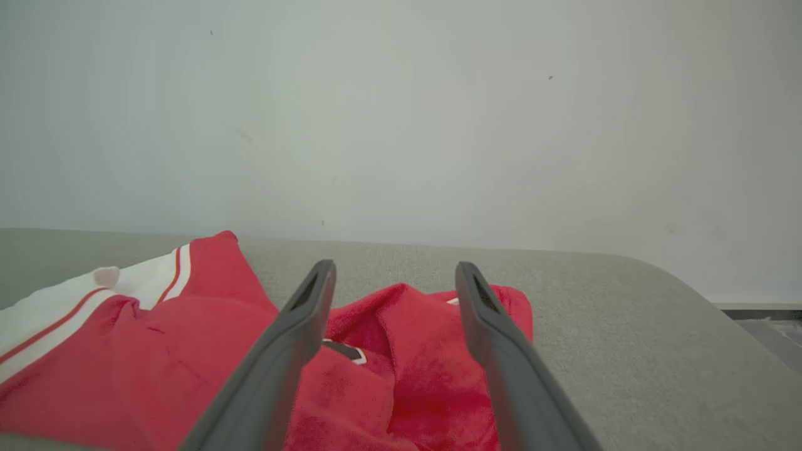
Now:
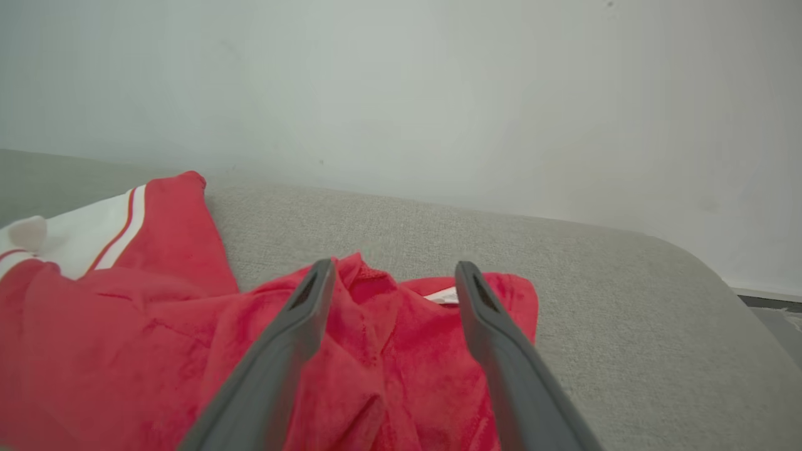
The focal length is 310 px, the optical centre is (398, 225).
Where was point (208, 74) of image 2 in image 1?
[221, 156]
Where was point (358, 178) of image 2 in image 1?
[356, 235]
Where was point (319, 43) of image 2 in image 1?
[319, 125]
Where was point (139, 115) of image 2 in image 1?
[154, 195]
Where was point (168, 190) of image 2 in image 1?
[209, 246]
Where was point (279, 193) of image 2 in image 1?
[298, 246]
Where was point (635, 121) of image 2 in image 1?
[589, 165]
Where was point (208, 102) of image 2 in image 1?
[220, 179]
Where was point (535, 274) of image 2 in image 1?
[524, 289]
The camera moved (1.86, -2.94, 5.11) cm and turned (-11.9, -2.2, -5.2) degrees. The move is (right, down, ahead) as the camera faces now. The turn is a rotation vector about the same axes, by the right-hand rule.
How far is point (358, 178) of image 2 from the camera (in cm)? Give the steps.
Same point in image 1: (356, 235)
Lens distortion: small
Without the rotation = (356, 235) rotated by (11.9, 2.2, 5.2) degrees = (370, 167)
Disparity in x = 370 − 358 = 12 px
Pixels from centre = 370 − 398 = -28 px
Depth = (focal length × move right − pixels from centre × move ahead) ÷ disparity = (310 × 1.86 − (-28) × 5.11) ÷ 12 = (576.6 − (-143.08)) ÷ 12 = 719.68 ÷ 12 = 60.0 cm
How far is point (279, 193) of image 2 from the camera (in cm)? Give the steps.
Same point in image 1: (298, 246)
Lens distortion: small
Without the rotation = (298, 246) rotated by (11.9, 2.2, 5.2) degrees = (311, 173)
Disparity in x = 311 − 279 = 32 px
Pixels from centre = 311 − 398 = -87 px
Depth = (focal length × move right − pixels from centre × move ahead) ÷ disparity = (310 × 1.86 − (-87) × 5.11) ÷ 32 = (576.6 − (-444.57)) ÷ 32 = 1021.17 ÷ 32 = 31.9 cm
